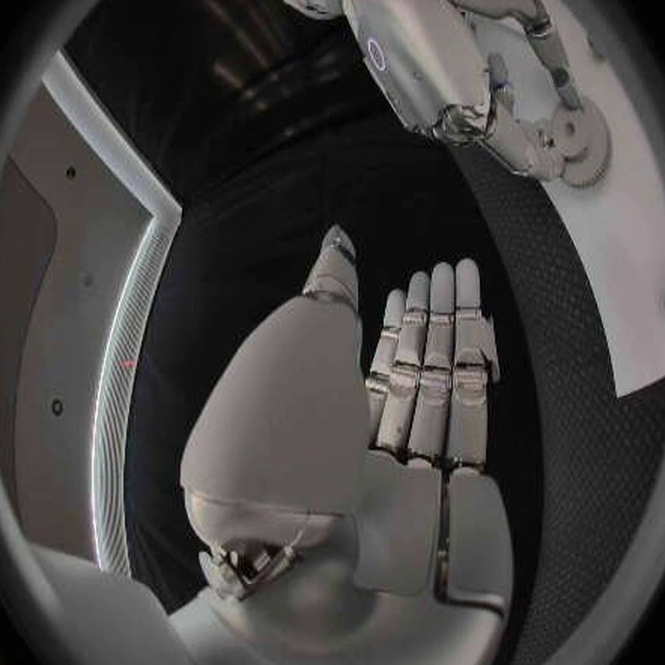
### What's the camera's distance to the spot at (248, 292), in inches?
33.9 in

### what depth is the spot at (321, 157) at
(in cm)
95.5 cm

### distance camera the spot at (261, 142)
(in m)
1.072 m

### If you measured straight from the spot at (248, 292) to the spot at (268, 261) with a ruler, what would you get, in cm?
14.2 cm

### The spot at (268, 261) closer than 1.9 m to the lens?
yep

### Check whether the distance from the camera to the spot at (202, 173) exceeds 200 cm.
nope

